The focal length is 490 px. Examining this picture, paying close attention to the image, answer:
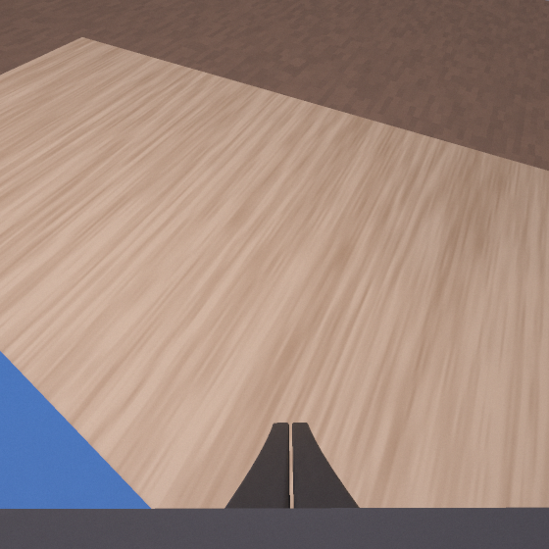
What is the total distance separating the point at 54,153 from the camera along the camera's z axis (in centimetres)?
42.2

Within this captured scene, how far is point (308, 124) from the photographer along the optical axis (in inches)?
19.60

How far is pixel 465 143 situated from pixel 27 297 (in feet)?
6.556

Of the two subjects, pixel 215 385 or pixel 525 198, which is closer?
pixel 215 385

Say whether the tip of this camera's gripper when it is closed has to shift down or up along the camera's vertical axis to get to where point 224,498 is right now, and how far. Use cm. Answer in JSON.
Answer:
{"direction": "down", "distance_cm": 5.5}

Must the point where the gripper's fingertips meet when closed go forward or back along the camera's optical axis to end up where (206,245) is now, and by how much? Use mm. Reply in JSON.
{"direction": "forward", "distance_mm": 203}

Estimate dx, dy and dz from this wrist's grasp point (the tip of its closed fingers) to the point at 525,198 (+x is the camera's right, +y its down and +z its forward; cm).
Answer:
(22.0, -12.1, 28.5)

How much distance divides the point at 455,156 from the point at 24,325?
404mm

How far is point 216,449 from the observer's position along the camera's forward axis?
0.252 meters

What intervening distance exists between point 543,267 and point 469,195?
9.4 centimetres

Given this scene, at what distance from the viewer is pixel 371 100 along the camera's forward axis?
2189 mm

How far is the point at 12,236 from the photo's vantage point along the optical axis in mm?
347

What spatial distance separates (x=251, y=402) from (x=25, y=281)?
0.555 ft

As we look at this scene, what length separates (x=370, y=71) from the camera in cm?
241.5

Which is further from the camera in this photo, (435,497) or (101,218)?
(101,218)

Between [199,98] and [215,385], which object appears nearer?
[215,385]

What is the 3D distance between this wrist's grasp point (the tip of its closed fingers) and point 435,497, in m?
0.131

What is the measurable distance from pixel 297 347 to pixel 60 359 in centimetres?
13.8

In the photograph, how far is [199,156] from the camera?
0.440 meters

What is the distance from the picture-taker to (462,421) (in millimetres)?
277

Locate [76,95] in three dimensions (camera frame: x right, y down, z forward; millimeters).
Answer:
(-200, -181, 496)

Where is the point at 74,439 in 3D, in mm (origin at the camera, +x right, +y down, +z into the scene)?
(-101, 84, 248)

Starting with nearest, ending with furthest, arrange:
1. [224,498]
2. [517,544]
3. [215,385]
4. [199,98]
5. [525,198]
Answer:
1. [517,544]
2. [224,498]
3. [215,385]
4. [525,198]
5. [199,98]

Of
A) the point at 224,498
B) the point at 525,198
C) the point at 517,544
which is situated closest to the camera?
the point at 517,544

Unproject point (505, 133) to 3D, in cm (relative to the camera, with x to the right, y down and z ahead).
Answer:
(98.0, -59.7, 208.5)

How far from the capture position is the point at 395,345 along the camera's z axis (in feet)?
1.018

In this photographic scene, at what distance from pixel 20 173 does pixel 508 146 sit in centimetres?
203.5
